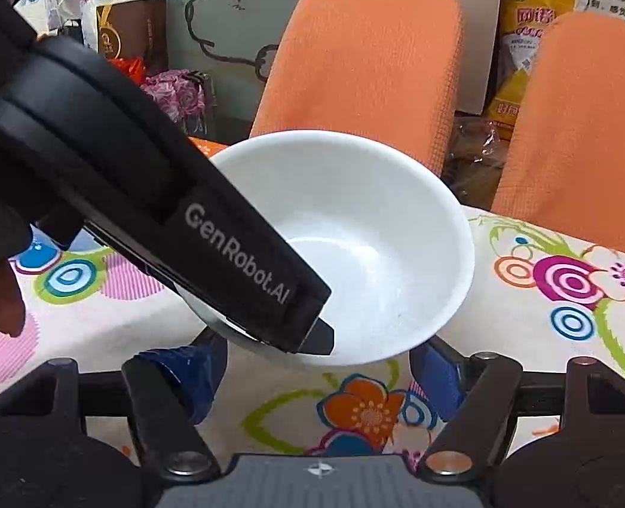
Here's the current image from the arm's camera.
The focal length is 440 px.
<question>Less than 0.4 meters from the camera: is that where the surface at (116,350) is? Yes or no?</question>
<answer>Yes</answer>
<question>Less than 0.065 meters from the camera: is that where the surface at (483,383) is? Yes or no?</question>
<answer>No</answer>
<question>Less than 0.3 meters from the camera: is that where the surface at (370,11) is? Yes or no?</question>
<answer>No</answer>
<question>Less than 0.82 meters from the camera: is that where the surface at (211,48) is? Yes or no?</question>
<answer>No</answer>
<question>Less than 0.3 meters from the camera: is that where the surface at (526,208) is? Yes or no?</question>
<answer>No</answer>
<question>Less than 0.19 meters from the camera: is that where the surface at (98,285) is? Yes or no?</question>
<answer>No</answer>
